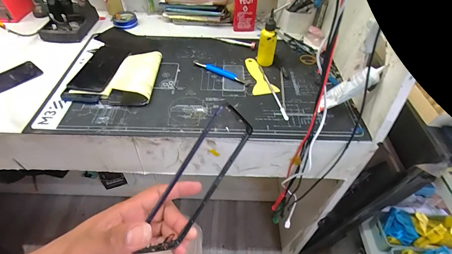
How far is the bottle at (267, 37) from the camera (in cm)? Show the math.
Opposite edges: (272, 9), (263, 66)
Actual span parallel to the image plane ≈ 12.6 cm
Span in pixels = sqrt((272 - 263)^2 + (66 - 9)^2) = 58 px
Focal length ≈ 260 px
Distance = focal length * actual span / span in pixels = 260 * 12.6 / 58 = 56.5 cm
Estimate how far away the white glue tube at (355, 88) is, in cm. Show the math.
Opposite edges: (318, 107), (385, 68)
Actual span parallel to the image plane ≈ 13.5 cm
Span in pixels = sqrt((385 - 318)^2 + (107 - 68)^2) = 78 px
Distance = focal length * actual span / span in pixels = 260 * 13.5 / 78 = 45.0 cm
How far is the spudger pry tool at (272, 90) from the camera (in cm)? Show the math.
Opposite edges: (260, 66), (287, 120)
Actual span parallel to the image plane ≈ 12.4 cm
Span in pixels = sqrt((287 - 260)^2 + (120 - 66)^2) = 60 px
Distance = focal length * actual span / span in pixels = 260 * 12.4 / 60 = 53.7 cm
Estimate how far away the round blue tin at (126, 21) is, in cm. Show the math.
Opposite edges: (111, 20), (137, 20)
Actual span parallel to the image plane ≈ 7.1 cm
Span in pixels = 137 - 111 = 26 px
Distance = focal length * actual span / span in pixels = 260 * 7.1 / 26 = 71.0 cm
